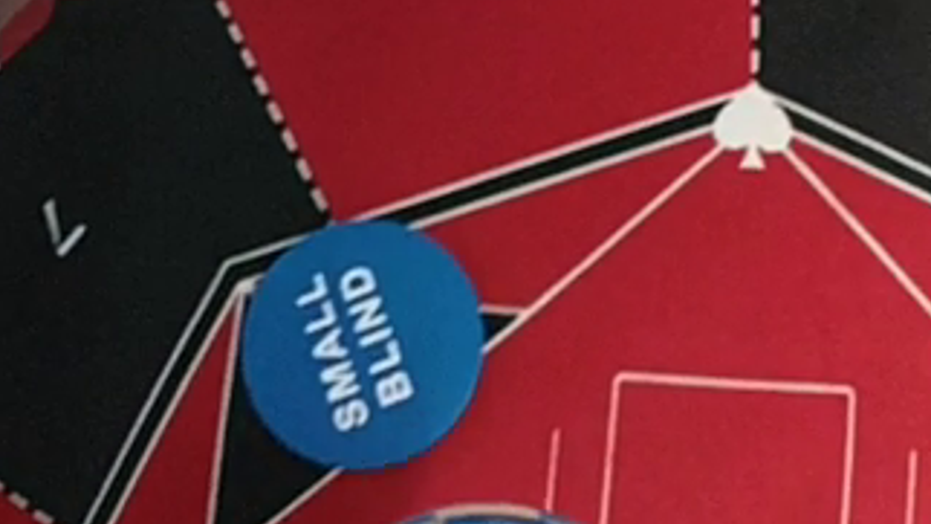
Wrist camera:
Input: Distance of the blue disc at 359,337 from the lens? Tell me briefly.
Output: Depth: 18.5 cm.
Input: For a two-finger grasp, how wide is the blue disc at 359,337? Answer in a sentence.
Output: That'd be about 4.8 cm.
